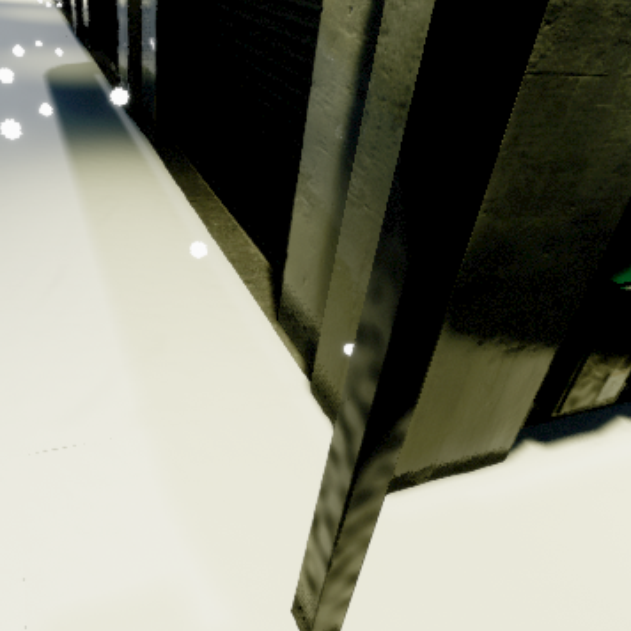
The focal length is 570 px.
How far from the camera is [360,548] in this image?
2371 millimetres

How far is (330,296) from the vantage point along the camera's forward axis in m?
3.67

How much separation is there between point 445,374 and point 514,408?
2.45ft

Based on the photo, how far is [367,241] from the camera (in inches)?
126

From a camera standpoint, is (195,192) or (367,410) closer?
(367,410)

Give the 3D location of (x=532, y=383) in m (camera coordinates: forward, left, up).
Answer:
(3.49, -1.23, -0.38)

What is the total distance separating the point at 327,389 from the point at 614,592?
186cm

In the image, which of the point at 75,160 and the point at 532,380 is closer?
the point at 532,380

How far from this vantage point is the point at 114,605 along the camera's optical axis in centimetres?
264

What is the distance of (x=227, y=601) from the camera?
2779 millimetres

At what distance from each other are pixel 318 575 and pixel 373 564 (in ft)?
2.49

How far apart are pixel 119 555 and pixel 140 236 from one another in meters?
3.60

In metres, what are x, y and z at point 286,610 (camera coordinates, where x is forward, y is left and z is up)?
(2.81, 0.16, -1.41)

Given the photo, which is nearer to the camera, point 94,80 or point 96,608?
point 96,608

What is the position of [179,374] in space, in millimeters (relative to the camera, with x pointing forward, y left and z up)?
(4049, 1000, -424)

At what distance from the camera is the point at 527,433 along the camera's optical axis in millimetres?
4173

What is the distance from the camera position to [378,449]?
2.02m

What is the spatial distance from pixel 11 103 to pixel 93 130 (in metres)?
1.96

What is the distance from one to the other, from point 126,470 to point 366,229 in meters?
1.97

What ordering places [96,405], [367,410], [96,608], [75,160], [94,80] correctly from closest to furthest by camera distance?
1. [367,410]
2. [96,608]
3. [96,405]
4. [75,160]
5. [94,80]

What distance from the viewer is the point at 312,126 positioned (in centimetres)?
401

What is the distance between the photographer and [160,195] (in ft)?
21.7

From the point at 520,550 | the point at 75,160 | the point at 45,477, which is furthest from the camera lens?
the point at 75,160
